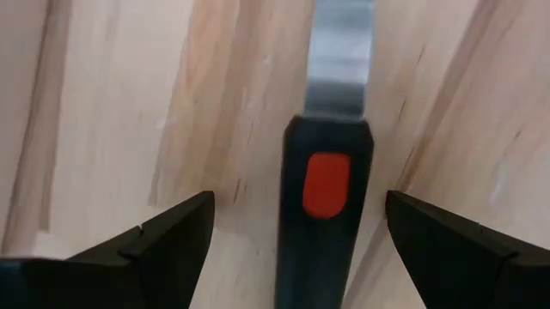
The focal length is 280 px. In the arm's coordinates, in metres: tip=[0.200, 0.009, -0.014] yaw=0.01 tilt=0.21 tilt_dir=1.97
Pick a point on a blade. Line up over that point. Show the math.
Blade: at (339, 58)
Going straight down, the gripper lands at: (303, 205)
Error right in the image ≈ 0.011 m
Error up in the image ≈ 0.051 m
Image right, in the arm's axes = (cos(yaw), sin(yaw)) = (cos(0.01), sin(0.01)) = (1.000, 0.010)
Image up, in the arm's axes = (-sin(yaw), cos(yaw)) = (-0.010, 1.000)
Move = error right · image right + error up · image up = 0.011 · (1.000, 0.010) + 0.051 · (-0.010, 1.000) = (0.010, 0.051) m
Goal = tip + move = (0.200, 0.009) + (0.010, 0.051) = (0.210, 0.060) m
Distance to move = √(0.010² + 0.051²) = 0.052 m
Already lined up (within 0.02 m)? 0.052 ≥ 0.02, so no
